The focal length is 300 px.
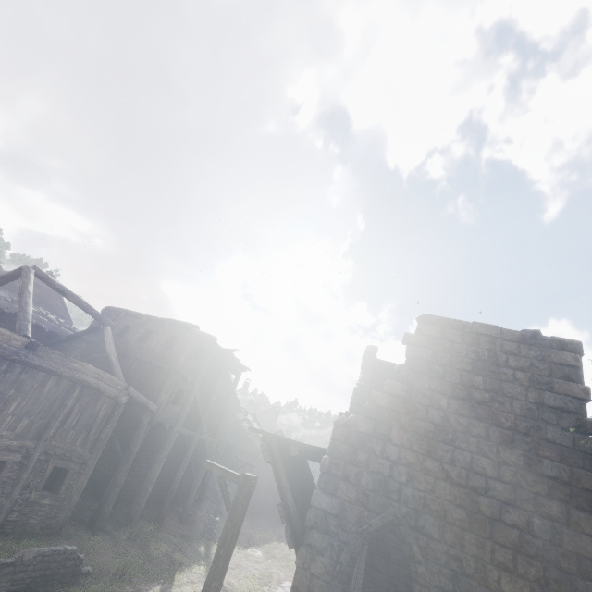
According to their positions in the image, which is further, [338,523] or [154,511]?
[154,511]

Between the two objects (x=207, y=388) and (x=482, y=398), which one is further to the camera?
(x=207, y=388)

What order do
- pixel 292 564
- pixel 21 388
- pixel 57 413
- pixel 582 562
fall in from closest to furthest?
pixel 582 562, pixel 21 388, pixel 57 413, pixel 292 564

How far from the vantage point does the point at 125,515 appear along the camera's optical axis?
51.5ft

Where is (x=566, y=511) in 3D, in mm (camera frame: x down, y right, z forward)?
(4794, 6031, 6598)

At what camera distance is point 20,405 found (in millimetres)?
10531

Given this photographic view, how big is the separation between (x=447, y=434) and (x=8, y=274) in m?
19.3

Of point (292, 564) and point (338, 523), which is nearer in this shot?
point (338, 523)

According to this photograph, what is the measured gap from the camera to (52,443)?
37.8 ft

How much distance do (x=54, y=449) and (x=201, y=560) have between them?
9.29 m

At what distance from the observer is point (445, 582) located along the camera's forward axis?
21.1 ft

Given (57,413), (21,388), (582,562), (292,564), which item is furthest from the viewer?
(292,564)

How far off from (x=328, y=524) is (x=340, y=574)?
0.96 metres

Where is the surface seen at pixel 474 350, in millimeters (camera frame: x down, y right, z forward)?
(1598, 5259, 8742)

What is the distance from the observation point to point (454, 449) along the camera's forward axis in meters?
7.62

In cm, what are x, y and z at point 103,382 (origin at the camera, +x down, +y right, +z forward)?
(384, -857, 1316)

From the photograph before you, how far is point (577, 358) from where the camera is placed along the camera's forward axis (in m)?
8.02

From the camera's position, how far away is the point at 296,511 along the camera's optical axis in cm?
809

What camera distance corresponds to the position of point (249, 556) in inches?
707

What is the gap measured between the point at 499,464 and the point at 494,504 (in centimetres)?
89

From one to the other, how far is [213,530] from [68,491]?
9733 millimetres

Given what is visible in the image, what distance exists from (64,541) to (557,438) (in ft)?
56.5

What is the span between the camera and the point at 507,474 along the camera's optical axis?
7141 mm
